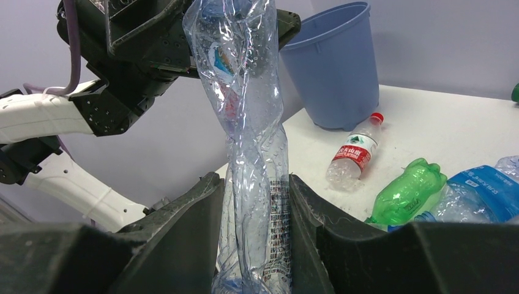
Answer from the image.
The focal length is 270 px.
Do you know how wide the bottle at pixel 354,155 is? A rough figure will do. 63 mm
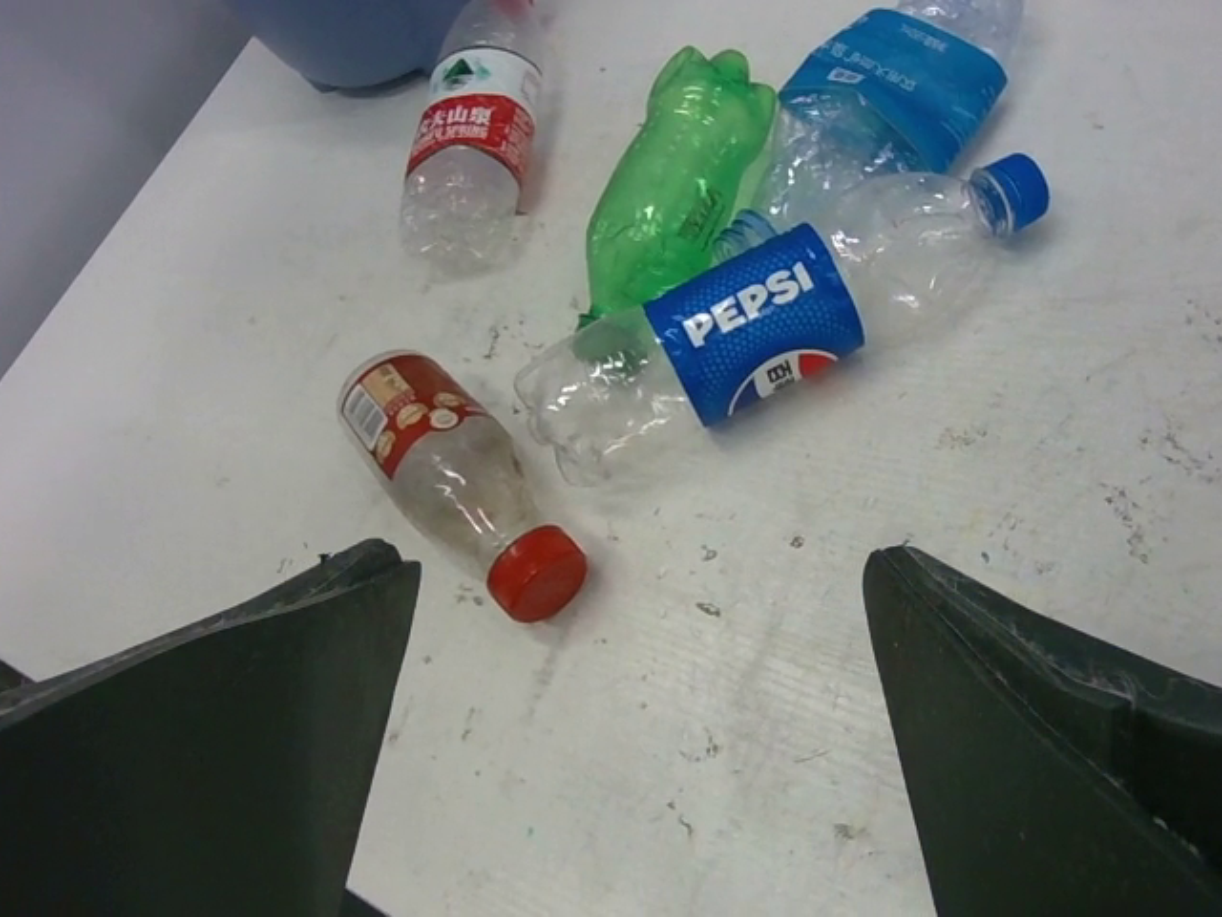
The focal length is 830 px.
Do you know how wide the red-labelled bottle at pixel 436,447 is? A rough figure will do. 55 mm
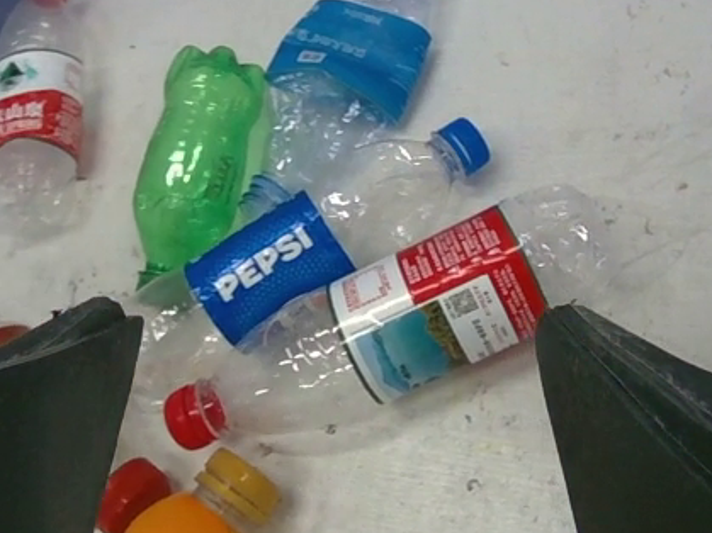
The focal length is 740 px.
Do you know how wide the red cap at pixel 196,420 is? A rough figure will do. 28 mm
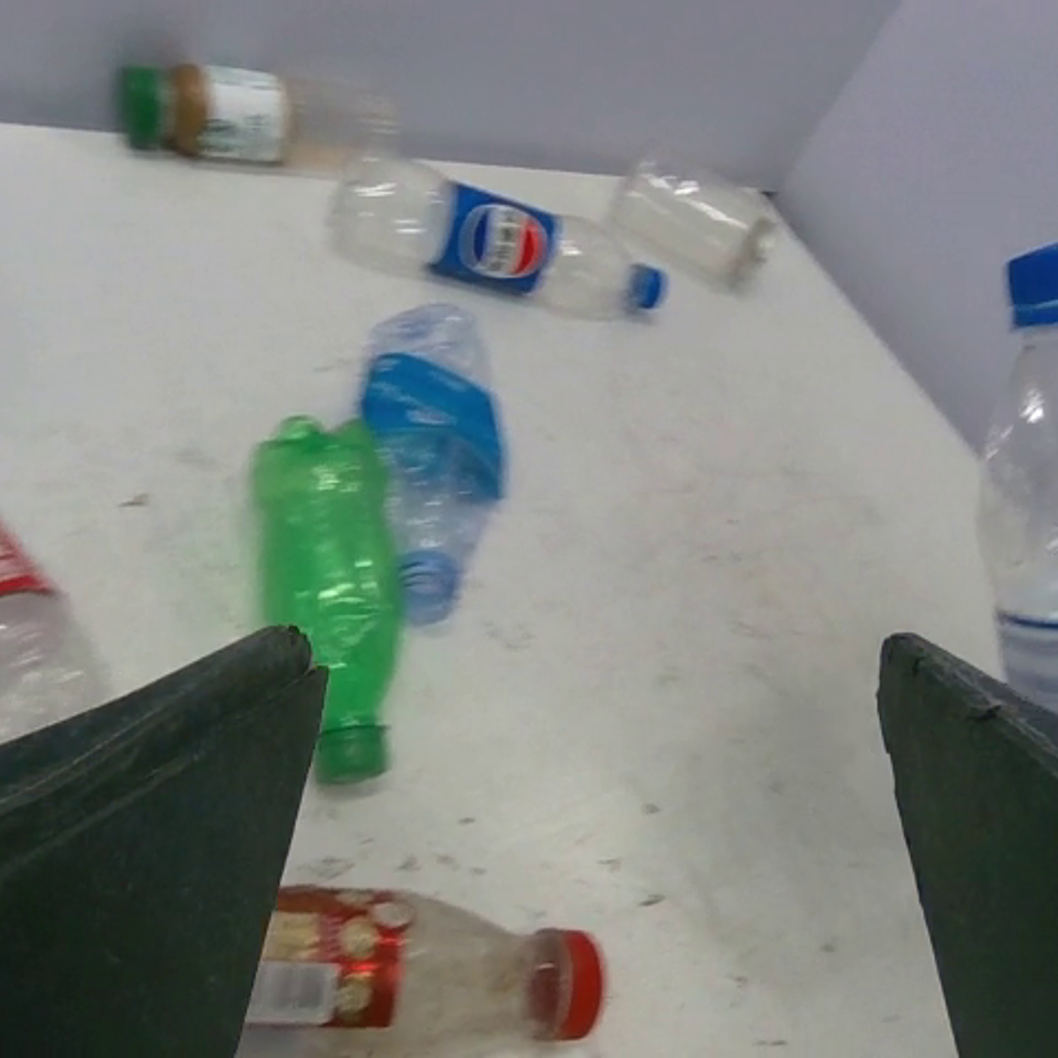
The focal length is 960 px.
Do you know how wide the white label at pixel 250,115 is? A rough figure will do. 47 mm
